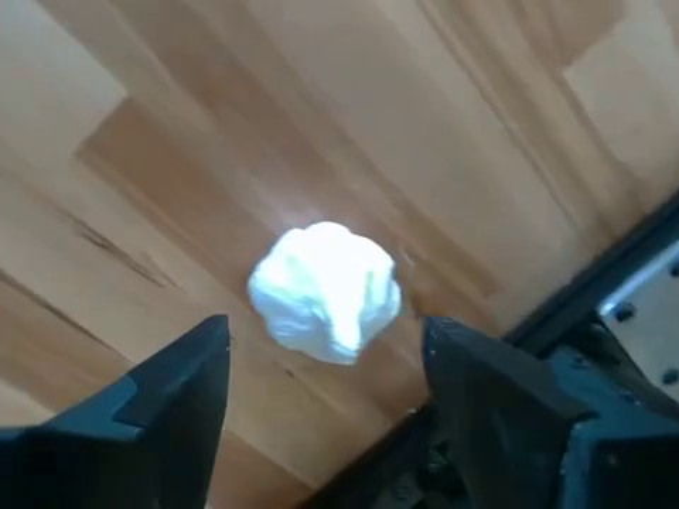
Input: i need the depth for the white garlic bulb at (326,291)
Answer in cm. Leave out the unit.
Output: 16.1
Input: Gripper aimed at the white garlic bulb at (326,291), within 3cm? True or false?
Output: true
